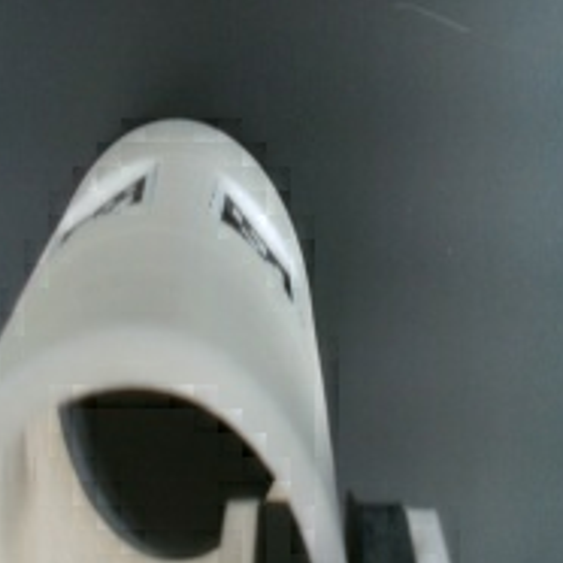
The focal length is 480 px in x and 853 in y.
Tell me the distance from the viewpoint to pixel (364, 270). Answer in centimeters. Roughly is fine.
17
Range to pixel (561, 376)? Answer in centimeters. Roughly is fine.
18
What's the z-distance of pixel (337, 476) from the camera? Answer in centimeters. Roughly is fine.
17
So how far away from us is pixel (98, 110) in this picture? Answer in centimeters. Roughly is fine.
16
